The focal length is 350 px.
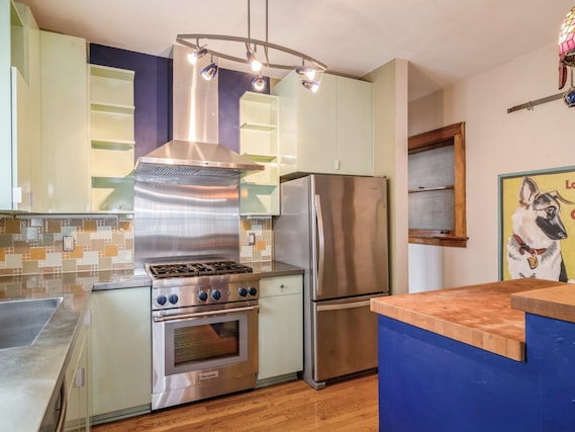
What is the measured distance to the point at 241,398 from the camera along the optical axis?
8.47ft

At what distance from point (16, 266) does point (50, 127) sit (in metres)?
1.04

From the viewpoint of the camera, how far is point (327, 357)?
9.03ft

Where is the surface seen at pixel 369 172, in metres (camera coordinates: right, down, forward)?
(0.76, -0.41, 3.28)

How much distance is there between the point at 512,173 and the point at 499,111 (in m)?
0.57

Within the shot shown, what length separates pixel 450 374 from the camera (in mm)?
1177

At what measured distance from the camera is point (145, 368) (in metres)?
2.33

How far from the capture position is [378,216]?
2.98 m

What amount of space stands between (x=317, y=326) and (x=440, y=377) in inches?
61.8

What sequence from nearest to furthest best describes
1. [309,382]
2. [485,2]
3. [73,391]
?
[73,391] < [485,2] < [309,382]

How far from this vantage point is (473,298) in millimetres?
1473

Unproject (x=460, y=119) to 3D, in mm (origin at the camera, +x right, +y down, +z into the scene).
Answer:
(1705, -948, 3482)

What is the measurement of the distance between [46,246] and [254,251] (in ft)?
5.41

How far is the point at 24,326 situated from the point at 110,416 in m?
0.95

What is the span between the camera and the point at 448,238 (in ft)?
11.8

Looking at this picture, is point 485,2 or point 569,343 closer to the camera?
point 569,343

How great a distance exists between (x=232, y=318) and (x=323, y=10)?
85.9 inches

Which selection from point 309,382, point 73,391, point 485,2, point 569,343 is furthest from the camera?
point 309,382

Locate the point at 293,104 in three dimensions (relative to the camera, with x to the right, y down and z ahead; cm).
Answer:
(5, -95, 300)

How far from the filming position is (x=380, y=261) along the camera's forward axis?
9.76ft

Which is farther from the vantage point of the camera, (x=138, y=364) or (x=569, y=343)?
(x=138, y=364)

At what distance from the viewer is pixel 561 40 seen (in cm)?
130
